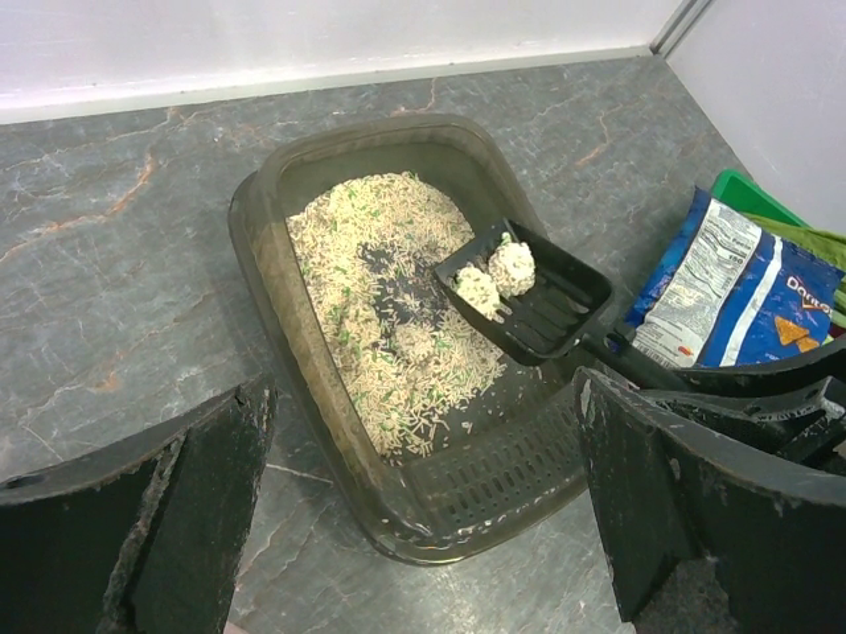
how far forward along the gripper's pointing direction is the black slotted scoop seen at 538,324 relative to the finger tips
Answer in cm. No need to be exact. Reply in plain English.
Along where the gripper points, the separation between its tips and the black slotted scoop seen at 538,324 is 16 centimetres.
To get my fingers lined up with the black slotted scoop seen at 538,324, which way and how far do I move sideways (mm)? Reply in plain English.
The lateral offset of the black slotted scoop seen at 538,324 from the gripper fingertips is 83 millimetres to the right.
